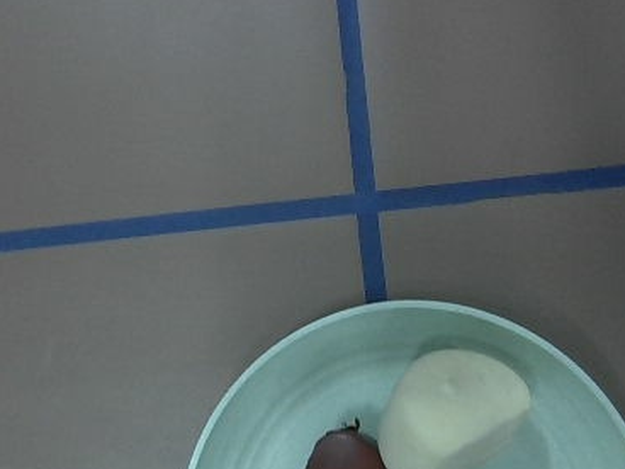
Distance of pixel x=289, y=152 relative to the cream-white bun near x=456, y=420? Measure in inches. 5.9 in
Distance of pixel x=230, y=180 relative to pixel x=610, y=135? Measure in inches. 7.0 in
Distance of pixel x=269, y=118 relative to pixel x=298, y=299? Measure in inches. 3.5 in
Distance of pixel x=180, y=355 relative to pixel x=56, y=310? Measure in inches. 2.6 in
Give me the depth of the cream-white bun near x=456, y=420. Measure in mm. 300 mm
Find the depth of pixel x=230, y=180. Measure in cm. 37.8 cm
